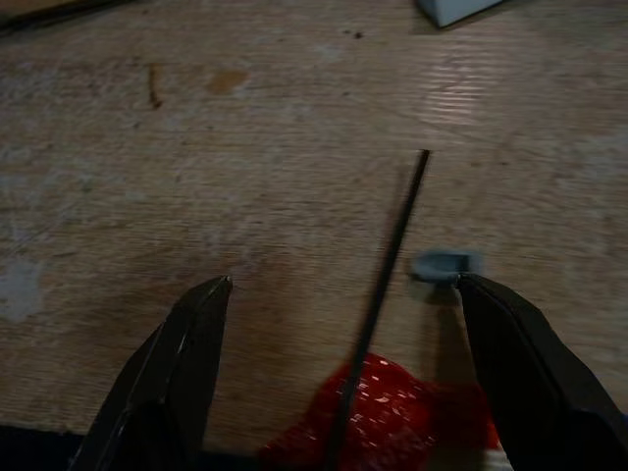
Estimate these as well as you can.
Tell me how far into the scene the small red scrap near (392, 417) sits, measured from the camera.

Approx. 3.8 inches

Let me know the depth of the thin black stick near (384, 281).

Approx. 4.6 inches

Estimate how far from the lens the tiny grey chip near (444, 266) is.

Approx. 4.6 inches

